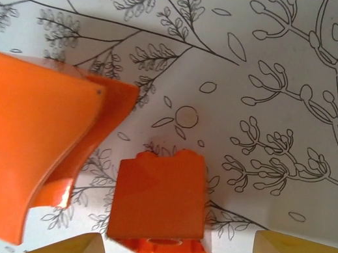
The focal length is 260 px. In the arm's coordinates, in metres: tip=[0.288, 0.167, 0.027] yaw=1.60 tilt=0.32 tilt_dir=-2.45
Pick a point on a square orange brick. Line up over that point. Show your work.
Square orange brick: at (158, 202)
Where the gripper would land: (179, 243)
Offset right in the picture ≈ -0.004 m
Offset up in the picture ≈ 0.019 m
Picture right, in the arm's axes = (cos(yaw), sin(yaw)) = (cos(1.60), sin(1.60)) = (-0.029, 1.000)
Picture up, in the arm's axes = (-sin(yaw), cos(yaw)) = (-1.000, -0.029)
Move = offset right · picture right + offset up · picture up = -0.004 · (-0.029, 1.000) + 0.019 · (-1.000, -0.029) = (-0.019, -0.005) m
Target = tip + move = (0.288, 0.167) + (-0.019, -0.005) = (0.269, 0.162) m
Distance to move = √((-0.019)² + (-0.005)²) = 0.01965 m
Lined up before the move (within 0.02 m)? 0.01965 < 0.02, so yes
